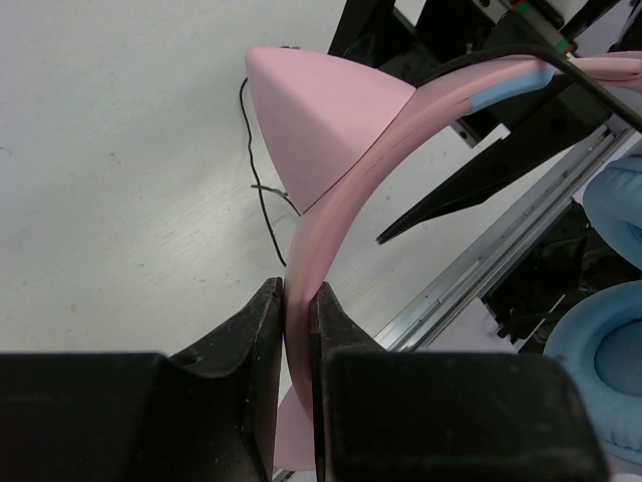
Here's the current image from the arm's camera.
Q1. What's the camera's distance to the pink headband seen at 346,171?
A1. approx. 0.108 m

Q2. Camera distance of pixel 96,374?
A2. approx. 0.034 m

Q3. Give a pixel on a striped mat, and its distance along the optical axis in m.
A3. not in view

